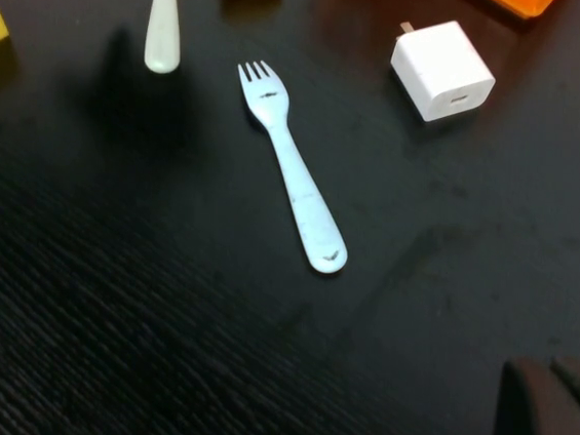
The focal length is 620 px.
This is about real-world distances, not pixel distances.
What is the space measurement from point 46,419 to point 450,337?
0.210 meters

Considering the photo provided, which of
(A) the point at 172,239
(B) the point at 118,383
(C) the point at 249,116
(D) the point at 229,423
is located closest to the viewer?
(D) the point at 229,423

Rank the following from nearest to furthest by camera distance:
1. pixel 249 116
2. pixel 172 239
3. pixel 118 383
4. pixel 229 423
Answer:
pixel 229 423 < pixel 118 383 < pixel 172 239 < pixel 249 116

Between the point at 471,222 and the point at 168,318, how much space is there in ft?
0.612

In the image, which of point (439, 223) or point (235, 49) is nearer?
point (439, 223)

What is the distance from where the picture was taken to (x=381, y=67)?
0.424 meters

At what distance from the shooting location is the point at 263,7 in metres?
0.438

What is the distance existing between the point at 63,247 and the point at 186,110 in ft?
0.371

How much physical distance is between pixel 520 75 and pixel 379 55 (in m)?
0.099

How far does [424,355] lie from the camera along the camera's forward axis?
33.2 centimetres

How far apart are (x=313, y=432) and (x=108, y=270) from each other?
0.138 metres

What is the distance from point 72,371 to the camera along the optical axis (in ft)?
1.021

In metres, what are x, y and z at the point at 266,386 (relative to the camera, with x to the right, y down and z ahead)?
(-0.012, 0.085, 0.313)

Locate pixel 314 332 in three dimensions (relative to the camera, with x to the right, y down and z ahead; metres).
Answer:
(0.013, 0.062, 0.332)

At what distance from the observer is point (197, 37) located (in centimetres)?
41.8

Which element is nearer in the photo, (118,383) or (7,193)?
(118,383)

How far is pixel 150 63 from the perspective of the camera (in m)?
0.401

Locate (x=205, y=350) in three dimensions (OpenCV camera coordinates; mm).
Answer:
(-44, 69, 323)

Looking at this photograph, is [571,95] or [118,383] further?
[571,95]

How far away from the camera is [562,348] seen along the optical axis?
0.342m

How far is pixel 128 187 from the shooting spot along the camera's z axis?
36.2 cm

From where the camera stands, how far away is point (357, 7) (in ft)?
1.468

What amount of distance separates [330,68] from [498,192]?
0.136 metres
